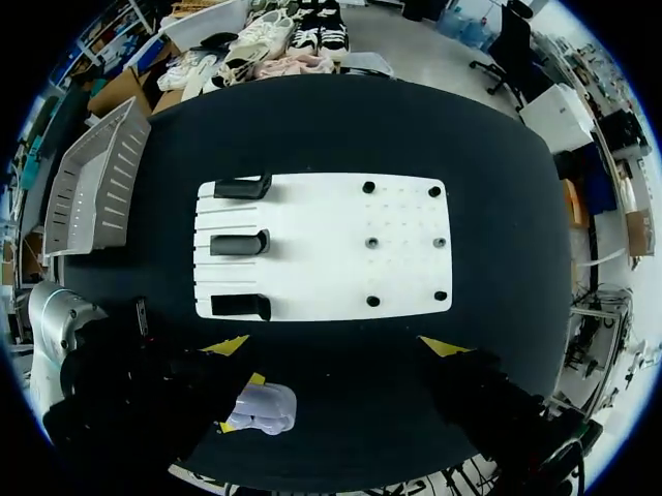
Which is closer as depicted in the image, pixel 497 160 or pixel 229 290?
pixel 229 290

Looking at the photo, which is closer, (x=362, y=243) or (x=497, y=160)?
(x=362, y=243)

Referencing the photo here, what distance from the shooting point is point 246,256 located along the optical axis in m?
0.218

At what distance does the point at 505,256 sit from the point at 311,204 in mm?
276

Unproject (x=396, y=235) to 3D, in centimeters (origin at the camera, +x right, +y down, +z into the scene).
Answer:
(6.6, -2.6, 22.8)

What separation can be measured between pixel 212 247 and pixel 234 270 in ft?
0.123

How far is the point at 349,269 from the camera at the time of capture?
224mm

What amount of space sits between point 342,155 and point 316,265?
5.21 inches

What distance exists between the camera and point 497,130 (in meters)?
0.258

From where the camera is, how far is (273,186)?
0.728 ft

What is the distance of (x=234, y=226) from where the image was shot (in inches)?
8.59

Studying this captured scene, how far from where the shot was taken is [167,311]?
0.216m

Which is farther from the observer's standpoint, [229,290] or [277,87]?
[277,87]

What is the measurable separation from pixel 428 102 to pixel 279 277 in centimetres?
33.0

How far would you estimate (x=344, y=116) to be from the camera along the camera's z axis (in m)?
0.240

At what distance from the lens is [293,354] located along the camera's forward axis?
0.226 metres

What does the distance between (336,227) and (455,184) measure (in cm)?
17.1

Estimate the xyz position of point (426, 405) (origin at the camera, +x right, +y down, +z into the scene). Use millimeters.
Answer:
(126, 203, 234)

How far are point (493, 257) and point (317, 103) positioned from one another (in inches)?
12.58

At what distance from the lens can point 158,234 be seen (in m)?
0.220

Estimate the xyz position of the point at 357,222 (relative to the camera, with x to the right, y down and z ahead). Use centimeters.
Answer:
(2.3, -3.9, 22.6)
